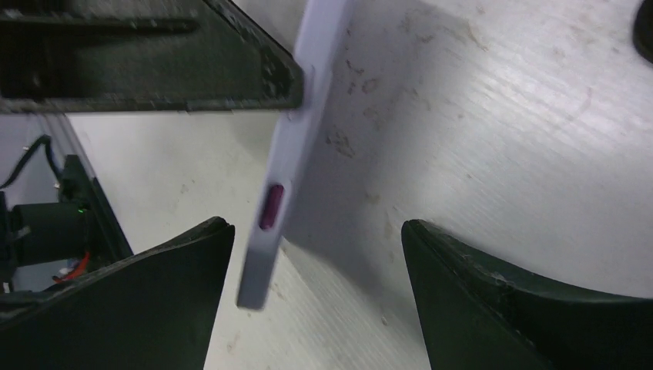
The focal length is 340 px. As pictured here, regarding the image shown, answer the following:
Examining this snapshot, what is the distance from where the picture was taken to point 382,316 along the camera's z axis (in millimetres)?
162

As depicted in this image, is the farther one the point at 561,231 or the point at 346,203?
the point at 346,203

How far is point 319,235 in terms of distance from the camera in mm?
185

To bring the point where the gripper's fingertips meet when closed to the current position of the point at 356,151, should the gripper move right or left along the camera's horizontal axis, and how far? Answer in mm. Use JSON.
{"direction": "right", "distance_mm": 20}

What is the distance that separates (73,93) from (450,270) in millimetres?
121

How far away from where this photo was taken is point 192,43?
0.311 ft

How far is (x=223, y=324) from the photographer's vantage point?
237 millimetres

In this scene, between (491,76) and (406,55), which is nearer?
(491,76)

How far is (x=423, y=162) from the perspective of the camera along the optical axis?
0.489 feet

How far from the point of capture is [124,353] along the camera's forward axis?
67 millimetres

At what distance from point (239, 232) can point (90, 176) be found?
275 mm

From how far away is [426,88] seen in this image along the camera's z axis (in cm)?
14.8

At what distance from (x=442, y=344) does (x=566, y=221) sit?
6.4 centimetres

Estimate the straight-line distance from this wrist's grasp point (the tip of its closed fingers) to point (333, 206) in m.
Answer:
0.03

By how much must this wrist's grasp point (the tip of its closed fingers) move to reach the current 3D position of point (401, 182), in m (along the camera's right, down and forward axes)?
(0.039, -0.019, 0.006)

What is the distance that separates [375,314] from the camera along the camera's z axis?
164 millimetres

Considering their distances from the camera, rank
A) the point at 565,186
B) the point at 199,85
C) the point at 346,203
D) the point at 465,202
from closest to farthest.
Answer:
the point at 199,85 < the point at 565,186 < the point at 465,202 < the point at 346,203

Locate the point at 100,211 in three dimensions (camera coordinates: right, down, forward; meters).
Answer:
(-0.244, 0.030, 0.361)

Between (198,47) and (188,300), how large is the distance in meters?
0.07

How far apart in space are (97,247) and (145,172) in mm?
118

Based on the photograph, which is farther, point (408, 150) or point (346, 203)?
point (346, 203)

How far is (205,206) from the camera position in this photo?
251 mm

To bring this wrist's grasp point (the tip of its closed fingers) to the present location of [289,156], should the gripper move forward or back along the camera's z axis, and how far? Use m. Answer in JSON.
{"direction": "back", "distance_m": 0.049}

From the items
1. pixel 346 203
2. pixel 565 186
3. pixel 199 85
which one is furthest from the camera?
pixel 346 203

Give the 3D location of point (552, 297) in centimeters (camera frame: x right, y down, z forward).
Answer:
(4.3, 2.1, 6.2)

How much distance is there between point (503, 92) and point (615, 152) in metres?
0.04

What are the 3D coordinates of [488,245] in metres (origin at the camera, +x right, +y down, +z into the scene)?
(0.066, 0.024, 0.133)
